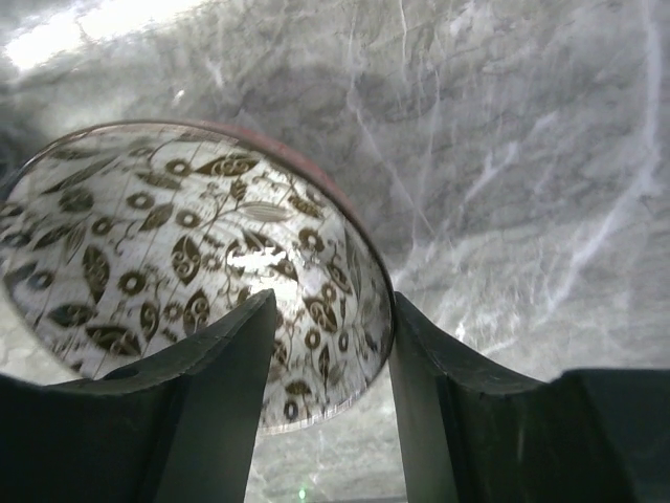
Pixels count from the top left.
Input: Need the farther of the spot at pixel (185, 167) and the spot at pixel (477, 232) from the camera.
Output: the spot at pixel (477, 232)
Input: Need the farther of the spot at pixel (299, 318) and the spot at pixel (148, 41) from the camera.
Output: the spot at pixel (299, 318)
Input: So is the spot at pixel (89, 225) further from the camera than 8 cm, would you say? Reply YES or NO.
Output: YES
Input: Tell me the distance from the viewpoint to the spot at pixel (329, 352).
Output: 15.2 cm
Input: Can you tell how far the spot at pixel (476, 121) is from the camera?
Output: 14.2 cm
